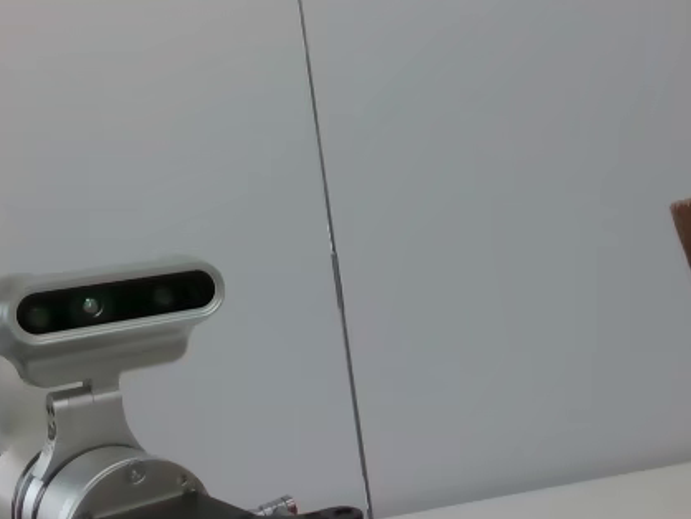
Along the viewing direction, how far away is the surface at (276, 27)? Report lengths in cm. It's about 80.1 cm away.
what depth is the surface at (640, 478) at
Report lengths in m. Looks like 0.812 m.
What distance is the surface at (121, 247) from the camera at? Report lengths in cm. The depth is 79.0 cm.
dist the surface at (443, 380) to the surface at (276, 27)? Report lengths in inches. I'd say 12.5 in.
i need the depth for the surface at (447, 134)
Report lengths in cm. Around 81.8 cm.
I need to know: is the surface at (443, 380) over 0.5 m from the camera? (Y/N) Y.
